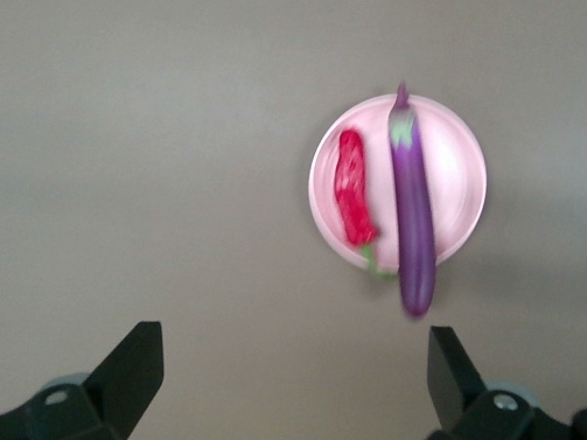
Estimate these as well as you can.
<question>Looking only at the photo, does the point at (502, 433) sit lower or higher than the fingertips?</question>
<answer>The point at (502, 433) is lower in the photo.</answer>
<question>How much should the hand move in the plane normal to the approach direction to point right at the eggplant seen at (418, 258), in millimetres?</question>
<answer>Shift 109 millimetres right and 47 millimetres down.</answer>
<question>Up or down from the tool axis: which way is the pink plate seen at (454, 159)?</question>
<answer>It's up in the gripper's frame.</answer>
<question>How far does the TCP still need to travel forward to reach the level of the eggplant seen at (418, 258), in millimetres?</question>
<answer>I'd say 313 millimetres.</answer>
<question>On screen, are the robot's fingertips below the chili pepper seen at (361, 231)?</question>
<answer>Yes.</answer>
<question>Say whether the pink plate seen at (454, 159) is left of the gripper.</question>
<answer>no</answer>
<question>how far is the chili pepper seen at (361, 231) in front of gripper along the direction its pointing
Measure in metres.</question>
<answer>0.351 metres along the approach axis.</answer>
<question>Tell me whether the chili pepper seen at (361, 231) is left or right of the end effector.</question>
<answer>Right, judging by the image.</answer>
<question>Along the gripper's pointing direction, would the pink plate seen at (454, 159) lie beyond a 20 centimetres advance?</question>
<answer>yes</answer>
